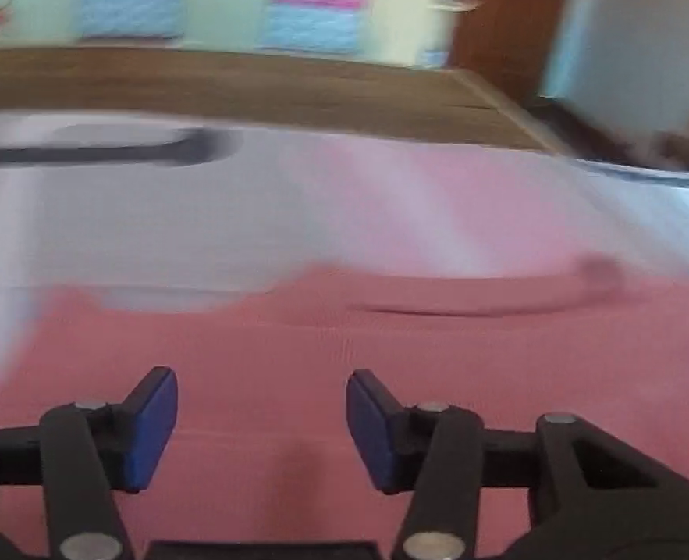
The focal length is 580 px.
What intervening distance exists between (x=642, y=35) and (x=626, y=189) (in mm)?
2774

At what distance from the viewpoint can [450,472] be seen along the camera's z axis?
0.084 m

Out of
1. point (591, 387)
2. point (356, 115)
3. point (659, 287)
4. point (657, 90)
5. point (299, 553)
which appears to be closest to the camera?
point (299, 553)

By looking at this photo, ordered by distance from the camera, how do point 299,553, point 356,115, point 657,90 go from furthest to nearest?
point 657,90
point 356,115
point 299,553

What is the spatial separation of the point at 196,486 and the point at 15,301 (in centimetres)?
11.3

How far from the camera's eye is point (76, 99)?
47.17 inches

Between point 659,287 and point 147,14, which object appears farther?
point 147,14

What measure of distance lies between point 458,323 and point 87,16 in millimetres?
2097

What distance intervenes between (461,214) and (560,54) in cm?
329.8

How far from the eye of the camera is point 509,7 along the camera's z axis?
282.8 centimetres

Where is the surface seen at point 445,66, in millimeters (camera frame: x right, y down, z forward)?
(561, -1124, 2926)

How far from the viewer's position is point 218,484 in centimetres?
17.2

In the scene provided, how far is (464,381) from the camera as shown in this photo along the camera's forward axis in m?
0.239

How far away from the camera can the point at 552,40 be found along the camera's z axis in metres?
3.049

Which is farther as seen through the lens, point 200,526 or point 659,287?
point 659,287

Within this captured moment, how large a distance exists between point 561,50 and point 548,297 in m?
3.345

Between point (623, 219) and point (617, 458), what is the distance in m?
0.379

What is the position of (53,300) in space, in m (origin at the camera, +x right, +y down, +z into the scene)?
(-0.117, 0.009, 0.214)

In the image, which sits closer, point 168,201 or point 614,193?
point 168,201

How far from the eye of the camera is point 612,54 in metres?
2.794

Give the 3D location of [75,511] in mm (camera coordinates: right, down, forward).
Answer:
(-34, 31, 65)

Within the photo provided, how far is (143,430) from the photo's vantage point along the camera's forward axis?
105mm

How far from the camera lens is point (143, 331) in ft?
0.709
